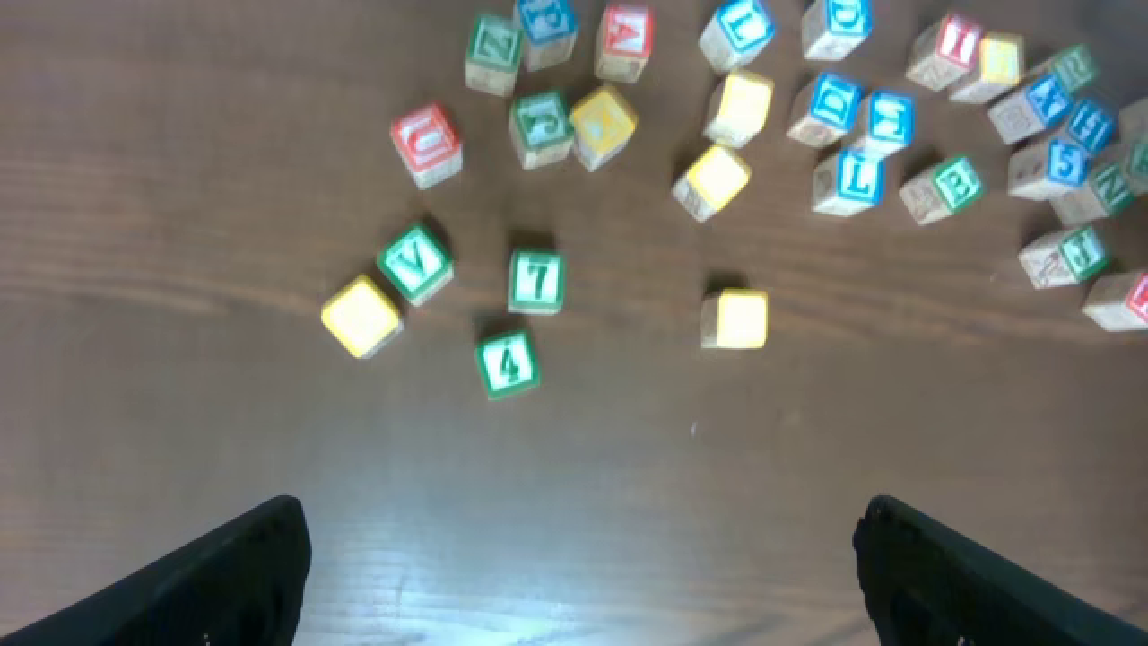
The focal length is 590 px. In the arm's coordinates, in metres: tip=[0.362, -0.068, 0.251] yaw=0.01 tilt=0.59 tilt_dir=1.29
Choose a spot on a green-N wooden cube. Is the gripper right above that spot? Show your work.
Green-N wooden cube: pixel (535, 266)
Spot straight below the gripper: (495, 425)
Gap right in the picture ≈ 0.019 m
Gap up in the picture ≈ 0.091 m
Picture right, in the arm's axes = (cos(yaw), sin(yaw)) = (cos(0.01), sin(0.01)) = (1.000, 0.010)
Picture up, in the arm's axes = (-sin(yaw), cos(yaw)) = (-0.010, 1.000)
Move = gap right · picture right + gap up · picture up = 0.019 · (1.000, 0.010) + 0.091 · (-0.010, 1.000) = (0.018, 0.091) m
New position = tip + move = (0.362, -0.068) + (0.018, 0.091) = (0.380, 0.023) m
Length of the move = √(0.018² + 0.091²) = 0.093 m
Lined up (within 0.02 m)? 0.093 ≥ 0.02, so no
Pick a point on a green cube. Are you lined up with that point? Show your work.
Green cube: pixel (417, 262)
Spot straight below the gripper: (495, 425)
Gap right in the picture ≈ -0.046 m
Gap up in the picture ≈ 0.090 m
Picture right, in the arm's axes = (cos(yaw), sin(yaw)) = (cos(0.01), sin(0.01)) = (1.000, 0.010)
Picture up, in the arm's axes = (-sin(yaw), cos(yaw)) = (-0.010, 1.000)
Move = gap right · picture right + gap up · picture up = -0.046 · (1.000, 0.010) + 0.090 · (-0.010, 1.000) = (-0.047, 0.090) m
New position = tip + move = (0.362, -0.068) + (-0.047, 0.090) = (0.315, 0.022) m
Length of the move = √((-0.047)² + 0.090²) = 0.102 m
Lined up (within 0.02 m)? 0.102 ≥ 0.02, so no
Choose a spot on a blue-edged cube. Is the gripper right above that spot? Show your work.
Blue-edged cube: pixel (739, 29)
Spot straight below the gripper: (495, 425)
Gap right in the picture ≈ 0.144 m
Gap up in the picture ≈ 0.247 m
Picture right, in the arm's axes = (cos(yaw), sin(yaw)) = (cos(0.01), sin(0.01)) = (1.000, 0.010)
Picture up, in the arm's axes = (-sin(yaw), cos(yaw)) = (-0.010, 1.000)
Move = gap right · picture right + gap up · picture up = 0.144 · (1.000, 0.010) + 0.247 · (-0.010, 1.000) = (0.142, 0.248) m
New position = tip + move = (0.362, -0.068) + (0.142, 0.248) = (0.504, 0.180) m
Length of the move = √(0.142² + 0.248²) = 0.286 m
Lined up (within 0.02 m)? 0.286 ≥ 0.02, so no
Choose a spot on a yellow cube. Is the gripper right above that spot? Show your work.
Yellow cube: pixel (361, 316)
Spot straight below the gripper: (495, 425)
Gap right in the picture ≈ -0.074 m
Gap up in the picture ≈ 0.060 m
Picture right, in the arm's axes = (cos(yaw), sin(yaw)) = (cos(0.01), sin(0.01)) = (1.000, 0.010)
Picture up, in the arm's axes = (-sin(yaw), cos(yaw)) = (-0.010, 1.000)
Move = gap right · picture right + gap up · picture up = -0.074 · (1.000, 0.010) + 0.060 · (-0.010, 1.000) = (-0.075, 0.059) m
New position = tip + move = (0.362, -0.068) + (-0.075, 0.059) = (0.287, -0.009) m
Length of the move = √((-0.075)² + 0.059²) = 0.095 m
Lined up (within 0.02 m)? 0.095 ≥ 0.02, so no
